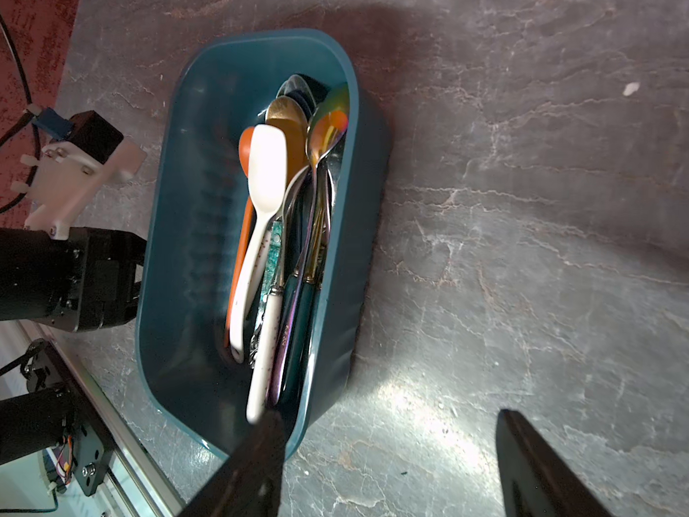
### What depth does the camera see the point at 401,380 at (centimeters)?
Approximately 22.7 cm.

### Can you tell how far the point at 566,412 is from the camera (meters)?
Depth: 0.172 m.

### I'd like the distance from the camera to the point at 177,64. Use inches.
14.6 in from the camera.

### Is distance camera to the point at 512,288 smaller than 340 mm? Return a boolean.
True

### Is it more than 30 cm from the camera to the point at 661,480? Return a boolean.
False

